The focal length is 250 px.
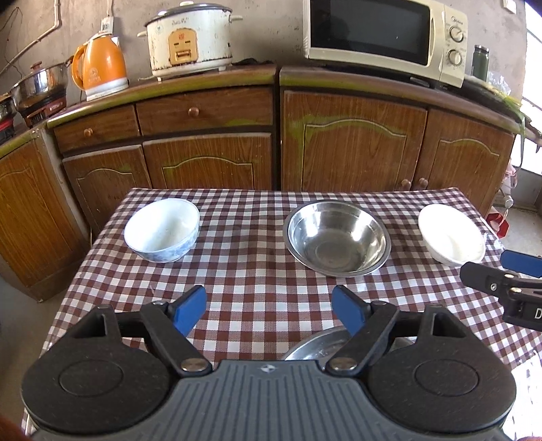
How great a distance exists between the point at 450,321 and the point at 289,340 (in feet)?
0.841

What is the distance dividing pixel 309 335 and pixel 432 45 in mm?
736

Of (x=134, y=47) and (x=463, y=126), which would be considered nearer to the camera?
(x=463, y=126)

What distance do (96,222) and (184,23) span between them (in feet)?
2.525

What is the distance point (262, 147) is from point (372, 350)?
61.3 cm

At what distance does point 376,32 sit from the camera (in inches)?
17.47

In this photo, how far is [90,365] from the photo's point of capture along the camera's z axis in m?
0.050

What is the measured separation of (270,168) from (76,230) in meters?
0.814

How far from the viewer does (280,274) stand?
1.260 feet

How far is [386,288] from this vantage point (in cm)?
35.7

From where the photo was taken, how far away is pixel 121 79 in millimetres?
632

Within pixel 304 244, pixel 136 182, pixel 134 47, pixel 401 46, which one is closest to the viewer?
pixel 304 244

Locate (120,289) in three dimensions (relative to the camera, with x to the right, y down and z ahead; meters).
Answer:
(-0.245, 0.096, 0.356)

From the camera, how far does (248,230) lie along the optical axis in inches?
18.00

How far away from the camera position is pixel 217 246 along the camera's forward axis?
16.98 inches

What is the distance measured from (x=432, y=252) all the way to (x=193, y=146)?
0.608 m

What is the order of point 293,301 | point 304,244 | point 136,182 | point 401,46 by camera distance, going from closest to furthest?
point 293,301 < point 304,244 < point 401,46 < point 136,182

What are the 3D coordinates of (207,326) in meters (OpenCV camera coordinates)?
(-0.085, 0.129, 0.317)

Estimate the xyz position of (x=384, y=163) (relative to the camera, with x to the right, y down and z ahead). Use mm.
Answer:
(302, -179, 603)

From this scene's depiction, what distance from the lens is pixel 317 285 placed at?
1.210 feet

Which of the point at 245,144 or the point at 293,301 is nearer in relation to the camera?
the point at 293,301

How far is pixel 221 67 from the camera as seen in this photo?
642 millimetres
